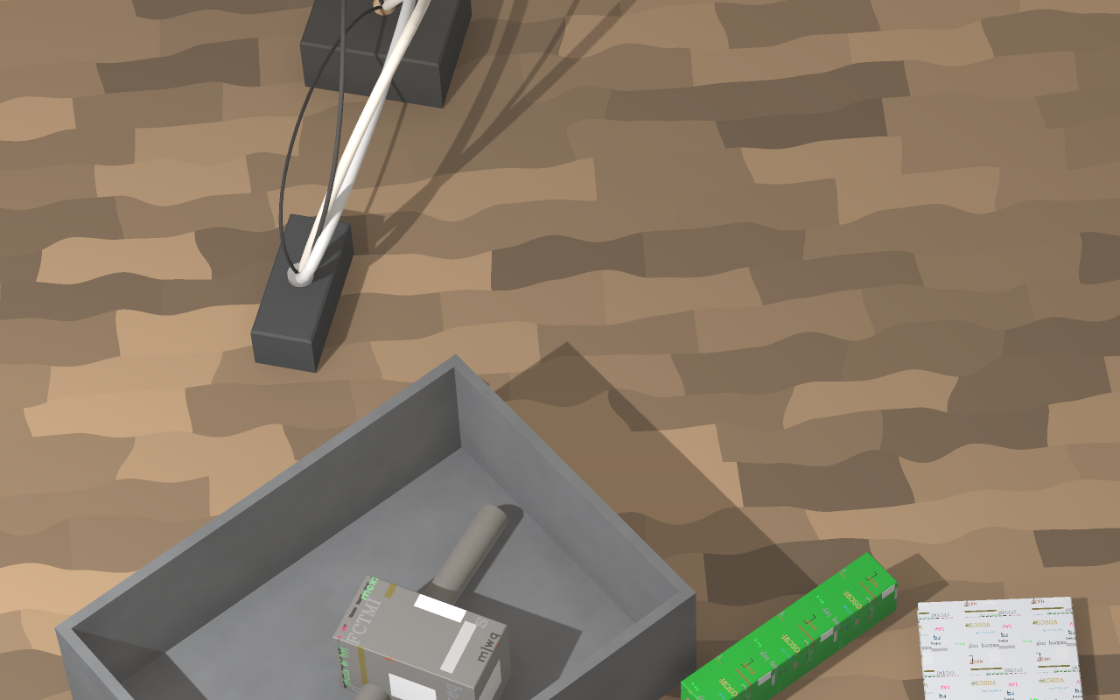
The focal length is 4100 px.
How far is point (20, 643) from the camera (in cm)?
332.0
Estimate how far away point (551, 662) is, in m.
3.291
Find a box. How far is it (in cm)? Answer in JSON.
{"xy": [419, 647], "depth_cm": 321.1}
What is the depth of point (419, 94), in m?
3.614
